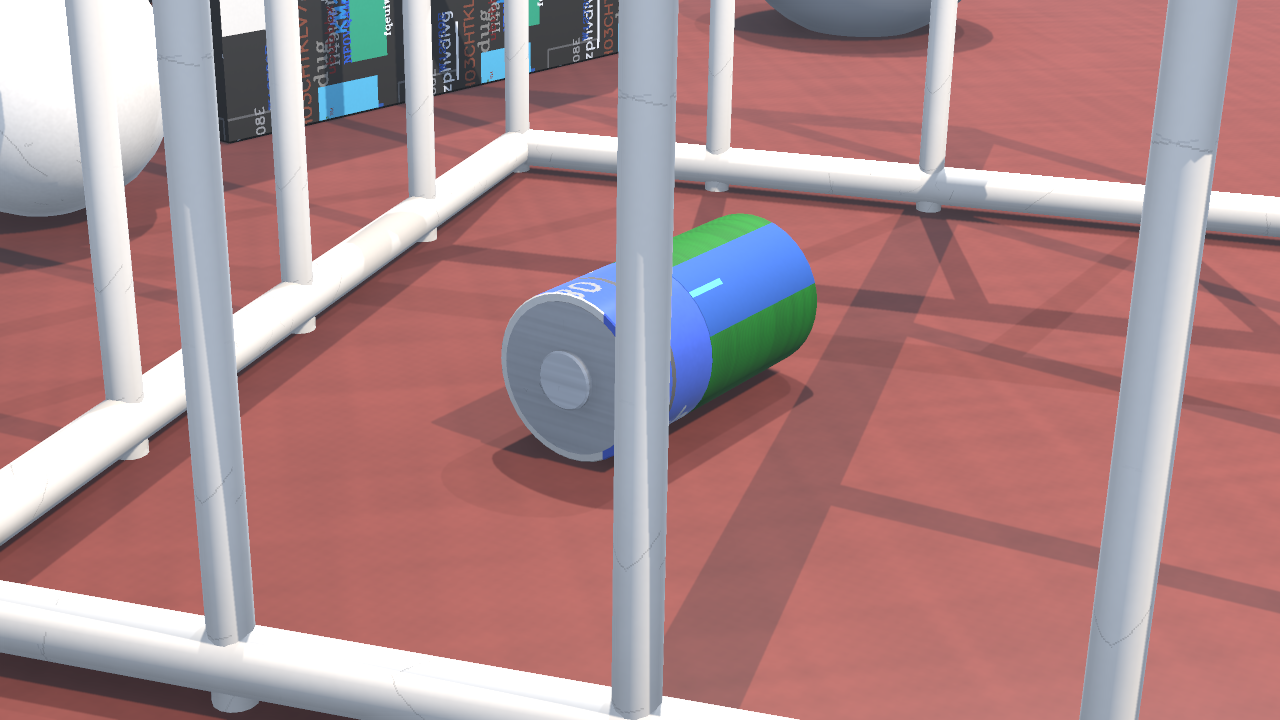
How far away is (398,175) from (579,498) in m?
0.172

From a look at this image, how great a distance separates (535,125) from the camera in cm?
45.1

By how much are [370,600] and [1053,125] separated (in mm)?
288

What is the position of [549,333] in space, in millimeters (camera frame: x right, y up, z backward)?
(-13, 4, -259)

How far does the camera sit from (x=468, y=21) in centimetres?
48.1

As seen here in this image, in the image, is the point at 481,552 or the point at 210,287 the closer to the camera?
the point at 210,287

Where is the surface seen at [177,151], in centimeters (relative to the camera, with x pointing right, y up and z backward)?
(-4.6, 2.1, -17.7)

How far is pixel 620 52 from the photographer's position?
16.1 centimetres

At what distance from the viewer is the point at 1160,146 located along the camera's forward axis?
0.493ft

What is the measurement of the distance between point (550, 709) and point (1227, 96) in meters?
0.367

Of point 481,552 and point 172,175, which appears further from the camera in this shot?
point 481,552

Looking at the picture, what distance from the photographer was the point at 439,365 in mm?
299

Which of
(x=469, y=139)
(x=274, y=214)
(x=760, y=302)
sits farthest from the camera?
(x=469, y=139)

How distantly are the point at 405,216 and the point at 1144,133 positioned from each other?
20.6 cm

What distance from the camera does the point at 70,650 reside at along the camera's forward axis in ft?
0.664

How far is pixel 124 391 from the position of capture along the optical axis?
0.259 metres

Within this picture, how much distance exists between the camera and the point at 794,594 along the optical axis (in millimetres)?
228

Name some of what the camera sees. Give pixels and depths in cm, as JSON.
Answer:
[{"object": "battery", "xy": [715, 332], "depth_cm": 26.7}]
